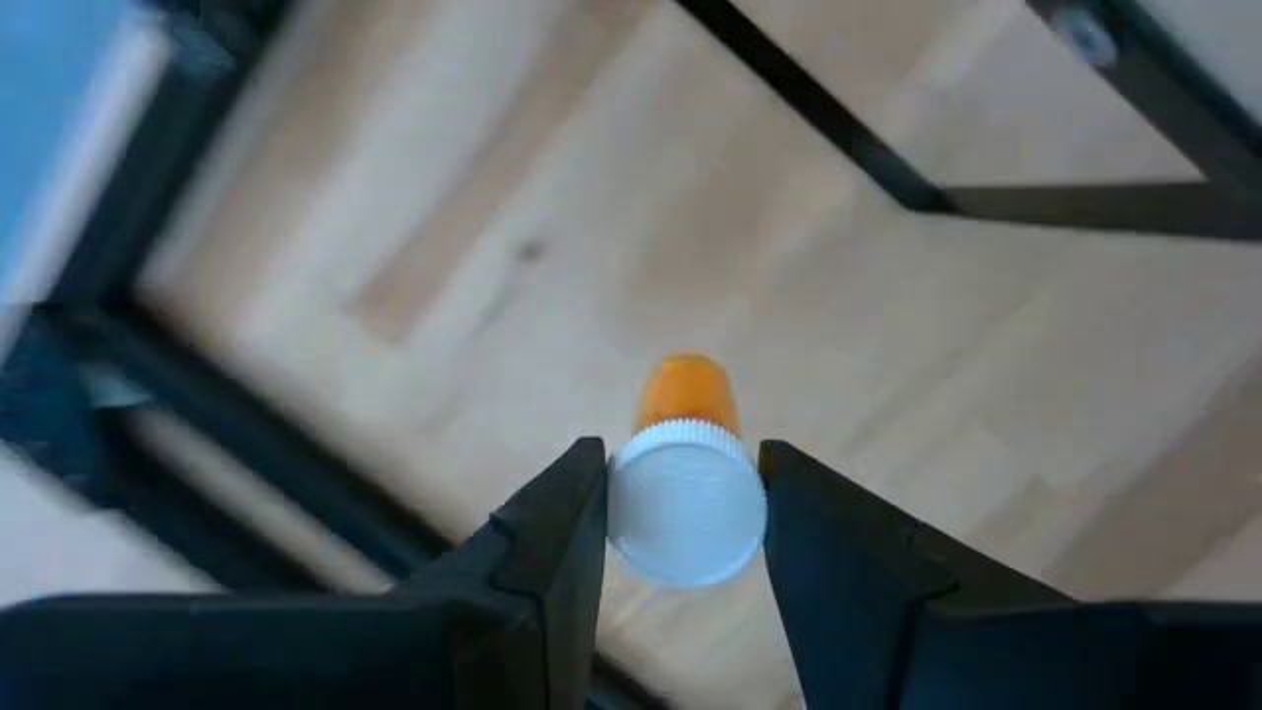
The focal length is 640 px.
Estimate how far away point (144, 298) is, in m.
0.236
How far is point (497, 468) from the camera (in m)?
0.246
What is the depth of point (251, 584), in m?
0.254
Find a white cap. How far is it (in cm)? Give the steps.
Location: (685, 484)
Endpoints: (687, 421), (687, 586)
Apparent span = 586 - 421 = 165 px
Actual span ~ 2.5 cm
Depth = focal length * actual span / apparent span = 640 * 2.5 / 165 = 9.7 cm
